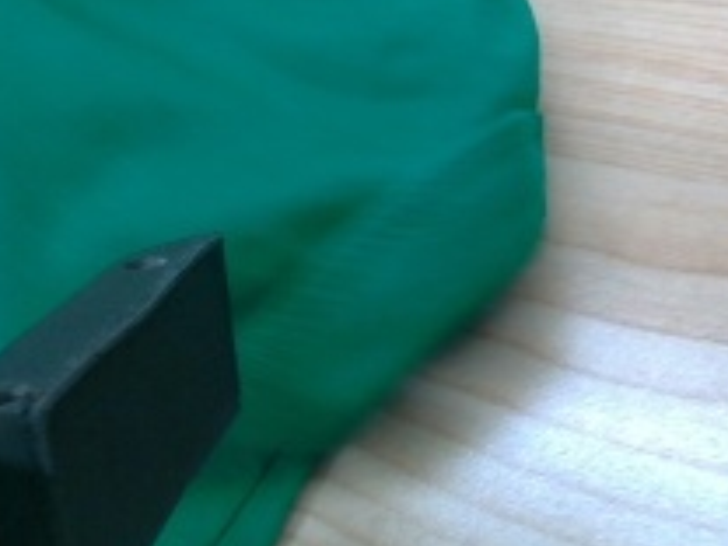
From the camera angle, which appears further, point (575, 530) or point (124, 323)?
point (575, 530)

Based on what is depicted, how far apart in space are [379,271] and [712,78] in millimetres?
87

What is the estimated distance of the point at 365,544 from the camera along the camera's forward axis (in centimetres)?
11.3

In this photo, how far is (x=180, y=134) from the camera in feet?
0.351

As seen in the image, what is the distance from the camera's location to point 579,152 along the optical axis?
0.450 ft

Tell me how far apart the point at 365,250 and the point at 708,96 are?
0.083 metres

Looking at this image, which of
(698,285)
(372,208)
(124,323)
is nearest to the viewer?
(124,323)

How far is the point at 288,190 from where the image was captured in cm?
9.9

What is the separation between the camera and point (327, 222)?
0.315 feet

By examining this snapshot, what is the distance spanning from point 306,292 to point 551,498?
0.152 feet

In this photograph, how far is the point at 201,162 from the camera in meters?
0.105

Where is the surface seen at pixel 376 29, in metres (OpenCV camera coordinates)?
(0.002, -0.034, 0.104)

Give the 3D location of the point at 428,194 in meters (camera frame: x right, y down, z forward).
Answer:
(0.008, -0.010, 0.093)

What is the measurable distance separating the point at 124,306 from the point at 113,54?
0.170 feet

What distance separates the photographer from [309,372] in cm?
9.5

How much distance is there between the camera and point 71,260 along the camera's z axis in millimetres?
107

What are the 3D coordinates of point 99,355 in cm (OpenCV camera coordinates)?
(-2.1, 0.7, 6.8)

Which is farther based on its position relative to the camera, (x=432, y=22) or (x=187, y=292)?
(x=432, y=22)

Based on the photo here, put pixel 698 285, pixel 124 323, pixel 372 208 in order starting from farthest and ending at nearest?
pixel 698 285 → pixel 372 208 → pixel 124 323

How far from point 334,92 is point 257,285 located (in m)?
0.028

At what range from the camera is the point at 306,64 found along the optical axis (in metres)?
0.106

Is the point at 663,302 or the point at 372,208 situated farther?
the point at 663,302

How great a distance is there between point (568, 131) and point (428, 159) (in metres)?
0.056
